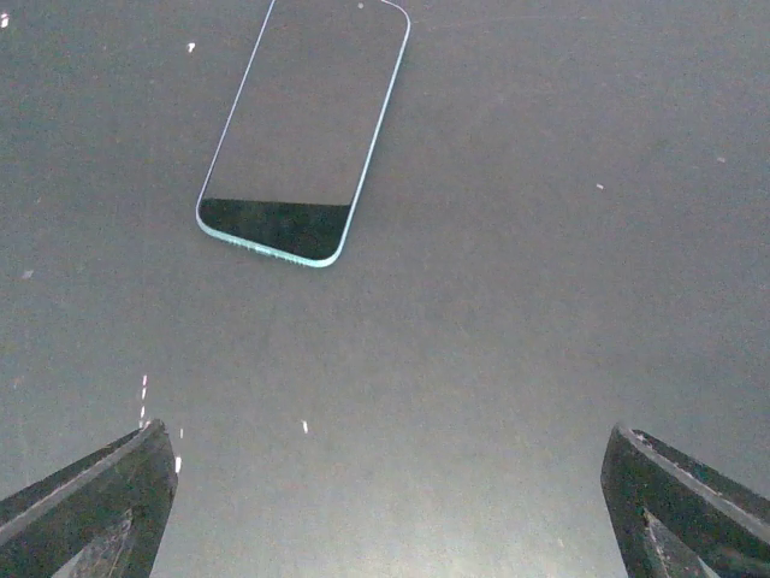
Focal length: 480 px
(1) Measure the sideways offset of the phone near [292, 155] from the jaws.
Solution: 4.9 cm to the left or so.
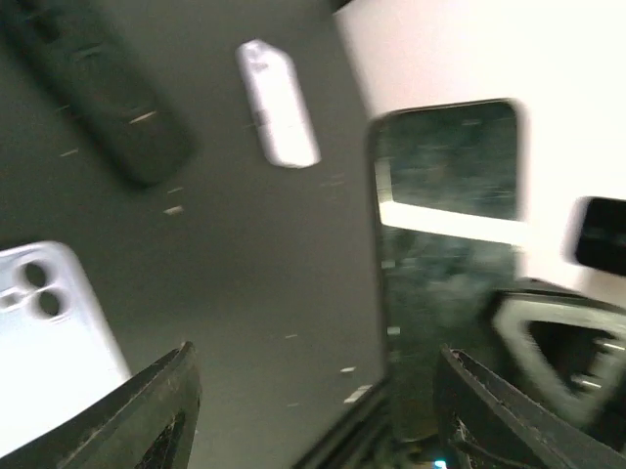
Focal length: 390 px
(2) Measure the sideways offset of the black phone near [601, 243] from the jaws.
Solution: 15.8 cm to the right or so.
